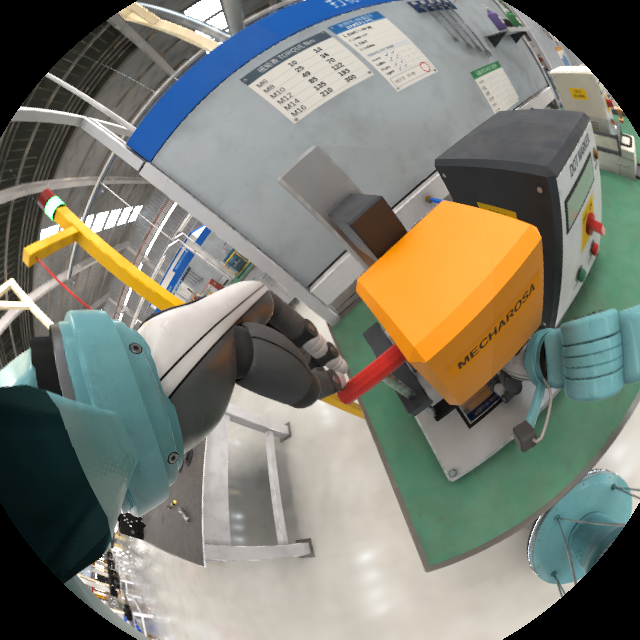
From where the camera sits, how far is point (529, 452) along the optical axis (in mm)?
186

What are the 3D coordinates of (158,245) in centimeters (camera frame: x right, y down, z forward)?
(-1321.0, -609.4, 1409.2)

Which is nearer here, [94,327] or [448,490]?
[94,327]

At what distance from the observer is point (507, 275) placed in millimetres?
94

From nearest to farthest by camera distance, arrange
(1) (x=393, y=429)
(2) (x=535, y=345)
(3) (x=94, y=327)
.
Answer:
1. (3) (x=94, y=327)
2. (2) (x=535, y=345)
3. (1) (x=393, y=429)

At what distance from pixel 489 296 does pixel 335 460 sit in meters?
1.580

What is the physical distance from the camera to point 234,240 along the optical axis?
52.6cm

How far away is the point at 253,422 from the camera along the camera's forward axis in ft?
5.229

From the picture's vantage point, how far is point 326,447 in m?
1.449

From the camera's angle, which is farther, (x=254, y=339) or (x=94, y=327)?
(x=254, y=339)

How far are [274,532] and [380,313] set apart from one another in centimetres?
205.8

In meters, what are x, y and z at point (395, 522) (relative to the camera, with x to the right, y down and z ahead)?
(0.411, 1.103, 0.800)

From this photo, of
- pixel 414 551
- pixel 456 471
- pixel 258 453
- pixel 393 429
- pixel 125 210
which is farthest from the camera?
pixel 125 210

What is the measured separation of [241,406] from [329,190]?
296.8 cm

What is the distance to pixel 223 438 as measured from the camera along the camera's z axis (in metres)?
1.298

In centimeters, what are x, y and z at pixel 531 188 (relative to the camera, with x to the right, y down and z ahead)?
(21.6, -13.4, 12.2)

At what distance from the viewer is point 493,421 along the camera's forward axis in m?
0.245

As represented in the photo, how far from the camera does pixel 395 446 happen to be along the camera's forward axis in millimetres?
370

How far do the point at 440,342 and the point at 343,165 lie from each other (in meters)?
0.563

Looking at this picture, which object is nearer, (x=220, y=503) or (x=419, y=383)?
(x=419, y=383)

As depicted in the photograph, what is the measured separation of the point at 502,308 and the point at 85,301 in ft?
72.830

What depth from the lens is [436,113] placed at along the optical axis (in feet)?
1.328

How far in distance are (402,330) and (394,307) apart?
2.1 centimetres
